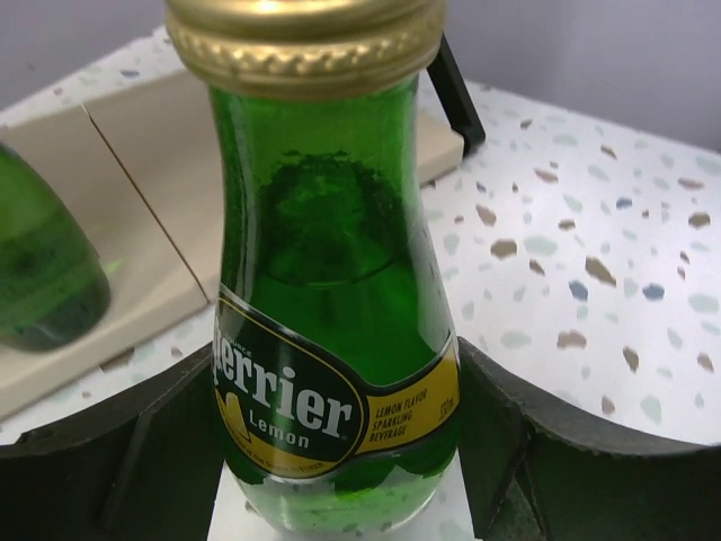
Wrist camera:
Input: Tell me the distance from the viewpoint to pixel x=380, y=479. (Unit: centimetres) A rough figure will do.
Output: about 10 cm
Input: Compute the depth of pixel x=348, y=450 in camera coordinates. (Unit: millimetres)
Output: about 91 mm
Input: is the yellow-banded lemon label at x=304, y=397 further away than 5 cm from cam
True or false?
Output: true
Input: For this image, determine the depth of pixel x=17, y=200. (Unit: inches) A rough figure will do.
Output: about 7 in
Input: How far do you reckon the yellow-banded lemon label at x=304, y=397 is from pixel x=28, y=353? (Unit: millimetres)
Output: about 230 mm
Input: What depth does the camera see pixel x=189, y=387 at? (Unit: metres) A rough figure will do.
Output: about 0.10 m
